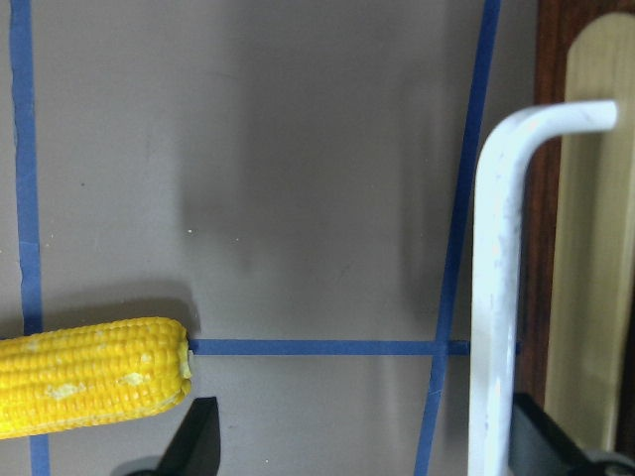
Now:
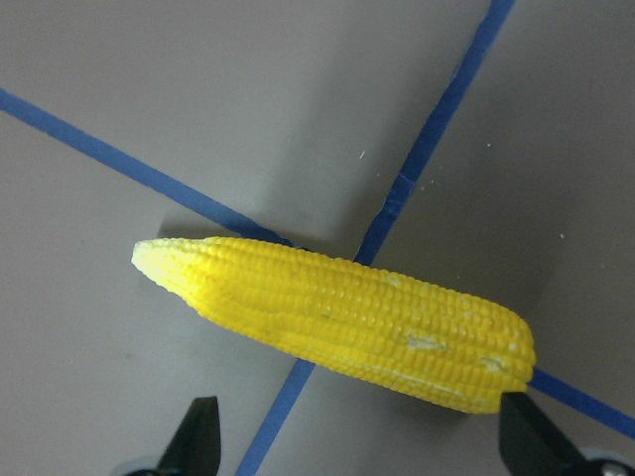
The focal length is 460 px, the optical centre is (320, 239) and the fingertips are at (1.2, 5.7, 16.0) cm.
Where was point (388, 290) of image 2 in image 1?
[24, 359]
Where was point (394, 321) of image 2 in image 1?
[33, 385]
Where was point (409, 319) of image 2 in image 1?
[46, 377]
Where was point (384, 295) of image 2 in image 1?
[20, 367]
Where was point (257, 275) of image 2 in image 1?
out of view
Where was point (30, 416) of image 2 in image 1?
out of view
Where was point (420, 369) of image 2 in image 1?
[76, 410]
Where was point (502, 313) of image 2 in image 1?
[138, 329]
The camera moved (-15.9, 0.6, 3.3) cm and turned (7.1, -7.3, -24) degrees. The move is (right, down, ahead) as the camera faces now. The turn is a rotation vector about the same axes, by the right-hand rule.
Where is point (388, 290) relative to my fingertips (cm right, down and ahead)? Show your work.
Match in image 1: (24, 359)
Lens distortion: small
With the camera's turn undone = (24, 359) rotated by (-7.1, 7.3, 24) degrees = (62, 294)
Shift in x = 62 - 388 = -326 px
Pixels from centre = 62 - 320 = -258 px
Depth = (focal length * move right - pixels from centre * move ahead) / shift = (460 * (-15.9) - (-258) * 3.3) / (-326) = (-7314 - (-851.4)) / (-326) = -6462.6 / (-326) = 19.8 cm
Right of the camera = (x - centre x) * depth / focal length = (388 - 320) * 19.8 / 460 = 2.9 cm
Down from the camera = (y - centre y) * depth / focal length = (290 - 239) * 19.8 / 460 = 2.2 cm
From the fingertips = (right, down, depth) - fingertips = (2.9, 2.2, 19.8) - (1.2, 5.7, 16.0) = (1.7, -3.5, 3.8) cm
If I closed now, would that point be between the fingertips? no
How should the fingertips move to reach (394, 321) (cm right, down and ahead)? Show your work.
Match in image 1: (33, 385)
Lens distortion: small
With the camera's turn undone = (33, 385) rotated by (-7.1, 7.3, 24) degrees = (57, 321)
Shift in x = 57 - 394 = -337 px
Pixels from centre = 57 - 320 = -263 px
Depth = (focal length * move right - pixels from centre * move ahead) / shift = (460 * (-15.9) - (-263) * 3.3) / (-337) = (-7314 - (-867.9)) / (-337) = -6446.1 / (-337) = 19.1 cm
Right of the camera = (x - centre x) * depth / focal length = (394 - 320) * 19.1 / 460 = 3.1 cm
Down from the camera = (y - centre y) * depth / focal length = (321 - 239) * 19.1 / 460 = 3.4 cm
From the fingertips = (right, down, depth) - fingertips = (3.1, 3.4, 19.1) - (1.2, 5.7, 16.0) = (1.9, -2.3, 3.1) cm
If I closed now, would that point be between the fingertips? no
